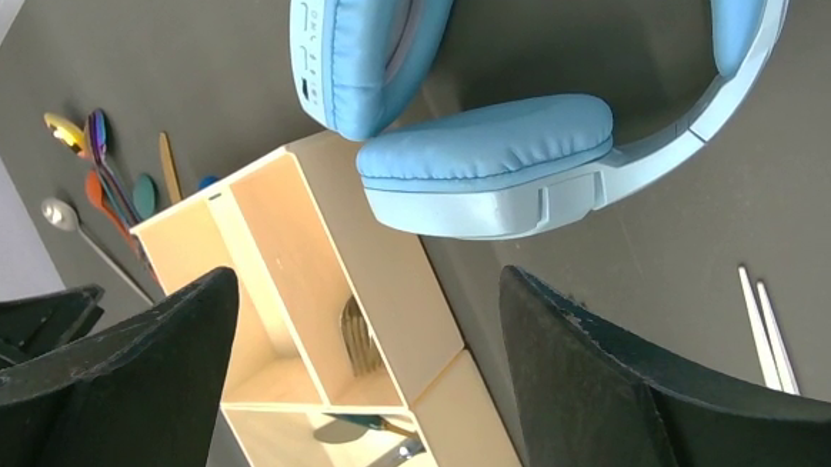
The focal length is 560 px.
(1) How far am I from the gold utensil at pixel [363, 353], measured at the fingertips, in m?
Solution: Around 0.257 metres.
(2) How far ahead of your fingertips is the headphones, counting only the way the gripper faces, in m?
Solution: Around 0.064 metres.
(3) How far do I need to slide sideways to line up with the headphones, in m?
Solution: Right 0.056 metres.
